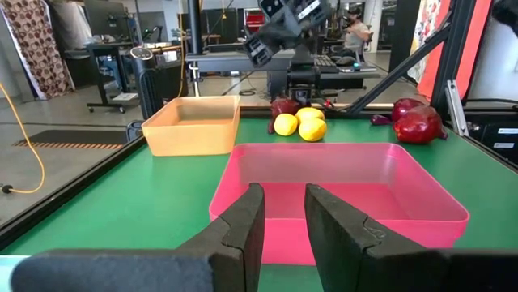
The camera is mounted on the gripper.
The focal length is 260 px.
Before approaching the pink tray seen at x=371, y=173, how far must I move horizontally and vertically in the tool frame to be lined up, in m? 0.166 to the right and 0.126 down
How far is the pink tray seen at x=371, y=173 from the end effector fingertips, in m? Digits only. 0.353
